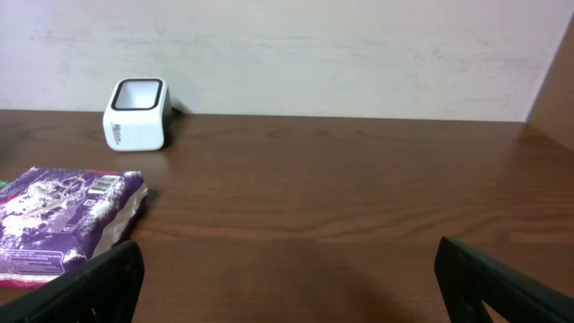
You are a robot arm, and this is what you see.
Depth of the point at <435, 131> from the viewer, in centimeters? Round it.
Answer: 57 centimeters
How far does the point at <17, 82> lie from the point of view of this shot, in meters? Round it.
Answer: 0.57 meters
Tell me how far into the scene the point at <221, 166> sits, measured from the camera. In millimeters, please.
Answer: 442 millimeters
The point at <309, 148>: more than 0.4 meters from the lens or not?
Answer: yes
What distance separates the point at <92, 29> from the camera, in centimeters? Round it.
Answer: 52 centimeters
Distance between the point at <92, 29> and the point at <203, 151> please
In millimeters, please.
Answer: 312 millimeters
